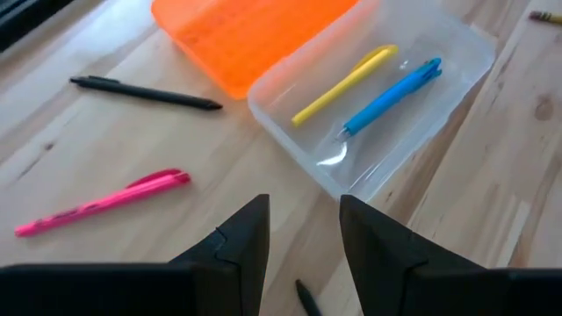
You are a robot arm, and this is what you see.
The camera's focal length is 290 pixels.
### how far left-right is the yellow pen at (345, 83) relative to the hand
right 0.05 metres

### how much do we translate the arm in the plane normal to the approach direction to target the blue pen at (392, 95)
right 0.09 metres, then up 0.02 metres

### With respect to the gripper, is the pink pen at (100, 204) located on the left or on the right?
left

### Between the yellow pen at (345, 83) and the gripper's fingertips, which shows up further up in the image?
the yellow pen at (345, 83)

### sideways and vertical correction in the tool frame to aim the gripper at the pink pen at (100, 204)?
left 0.16 metres, then down 0.05 metres

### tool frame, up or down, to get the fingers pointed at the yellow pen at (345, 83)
up

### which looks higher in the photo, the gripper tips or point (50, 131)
point (50, 131)

